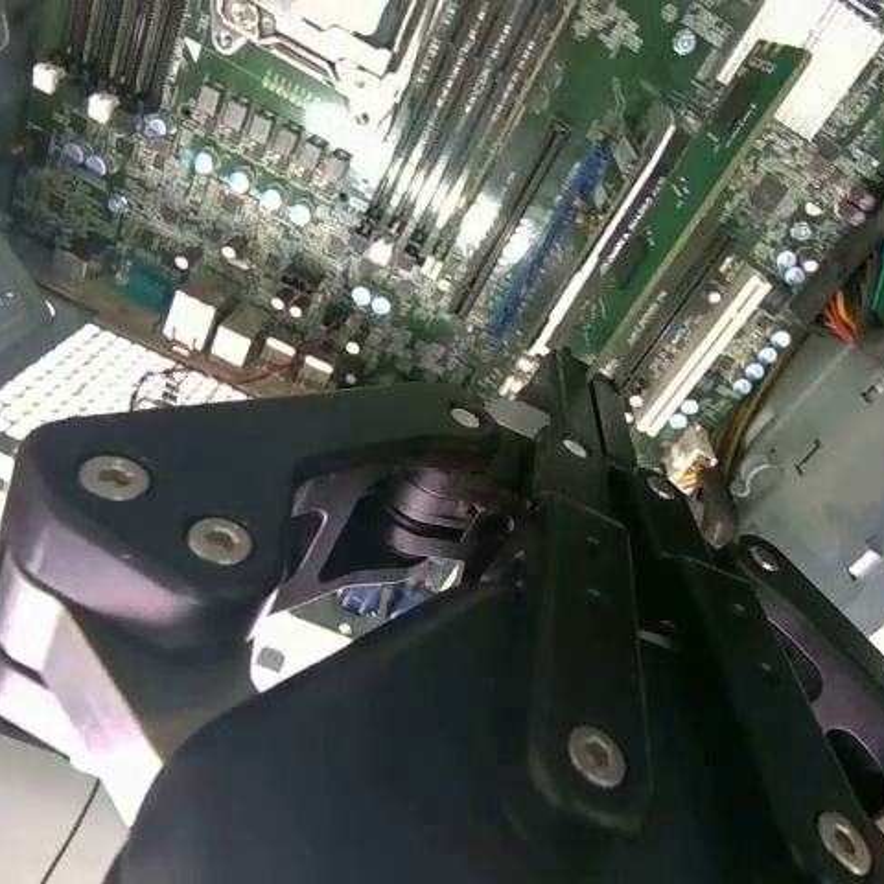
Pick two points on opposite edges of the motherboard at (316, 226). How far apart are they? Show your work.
True size ≈ 35.5 cm
Edge pixels: (17, 226), (862, 226)
Apparent size = 862 - 17 = 845 px
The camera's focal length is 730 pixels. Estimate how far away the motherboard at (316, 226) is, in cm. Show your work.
Depth = focal length · true size / apparent size = 730 · 35.5 / 845 = 30.7 cm
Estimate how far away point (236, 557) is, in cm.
7.2
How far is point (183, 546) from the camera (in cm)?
7.0
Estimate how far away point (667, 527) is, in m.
0.117
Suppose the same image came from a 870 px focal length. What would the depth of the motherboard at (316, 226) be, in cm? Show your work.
Depth = focal length · true size / apparent size = 870 · 35.5 / 845 = 36.6 cm
